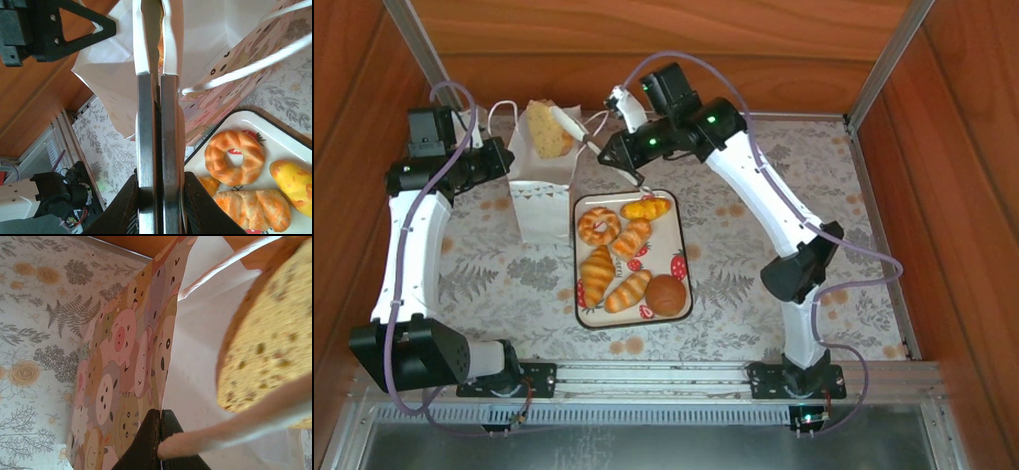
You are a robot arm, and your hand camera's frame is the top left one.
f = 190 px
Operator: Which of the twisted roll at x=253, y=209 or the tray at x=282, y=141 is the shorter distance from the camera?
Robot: The twisted roll
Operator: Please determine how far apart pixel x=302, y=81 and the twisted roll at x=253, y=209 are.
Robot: 25.4 centimeters
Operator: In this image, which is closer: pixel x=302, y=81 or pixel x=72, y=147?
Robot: Pixel x=302, y=81
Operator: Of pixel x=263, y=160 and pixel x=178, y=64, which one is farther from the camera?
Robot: Pixel x=263, y=160
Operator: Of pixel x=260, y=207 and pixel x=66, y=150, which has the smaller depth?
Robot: Pixel x=260, y=207
